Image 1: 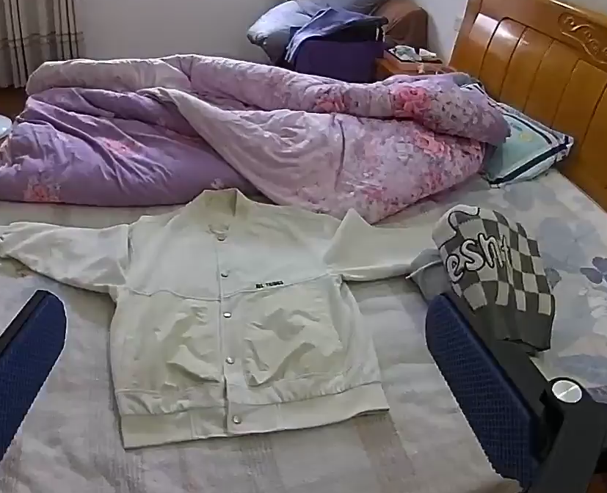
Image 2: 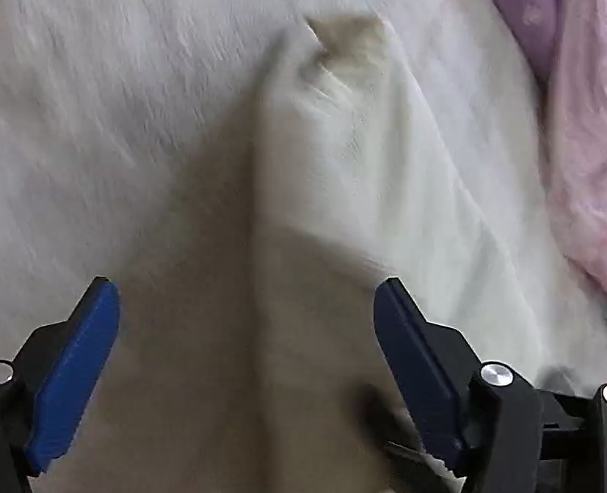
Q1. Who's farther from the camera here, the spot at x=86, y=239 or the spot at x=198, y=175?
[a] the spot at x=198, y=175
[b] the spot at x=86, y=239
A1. a

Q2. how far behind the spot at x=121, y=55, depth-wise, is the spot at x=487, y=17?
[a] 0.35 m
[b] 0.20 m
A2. a

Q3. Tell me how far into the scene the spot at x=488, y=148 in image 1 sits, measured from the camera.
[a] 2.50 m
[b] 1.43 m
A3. b

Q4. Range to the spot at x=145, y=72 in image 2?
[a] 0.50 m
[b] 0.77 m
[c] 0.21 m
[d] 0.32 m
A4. c

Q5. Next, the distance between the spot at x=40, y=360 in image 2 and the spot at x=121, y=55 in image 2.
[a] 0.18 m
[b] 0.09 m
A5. a

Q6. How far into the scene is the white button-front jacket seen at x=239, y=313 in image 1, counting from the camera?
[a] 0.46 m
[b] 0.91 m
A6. b

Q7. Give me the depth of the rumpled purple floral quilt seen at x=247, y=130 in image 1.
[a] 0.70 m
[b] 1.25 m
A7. b

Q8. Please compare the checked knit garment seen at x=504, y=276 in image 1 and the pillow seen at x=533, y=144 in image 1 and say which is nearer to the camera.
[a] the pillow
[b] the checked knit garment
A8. b

